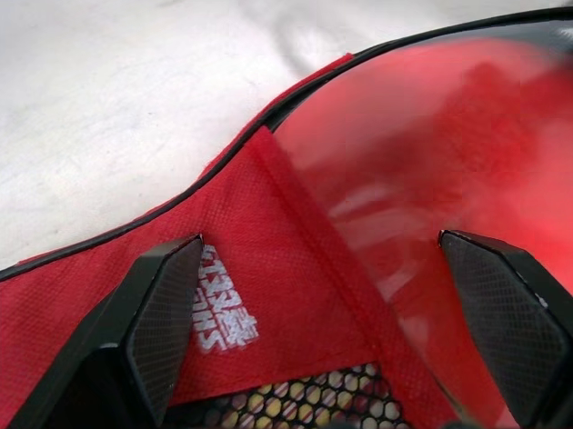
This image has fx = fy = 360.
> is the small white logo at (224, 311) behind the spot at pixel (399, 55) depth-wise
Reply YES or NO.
NO.
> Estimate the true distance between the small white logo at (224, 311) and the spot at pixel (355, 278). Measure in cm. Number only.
3.5
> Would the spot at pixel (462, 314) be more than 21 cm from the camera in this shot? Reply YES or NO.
NO.
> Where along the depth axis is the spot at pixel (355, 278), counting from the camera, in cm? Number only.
9.5
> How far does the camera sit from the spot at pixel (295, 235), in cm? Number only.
10.4
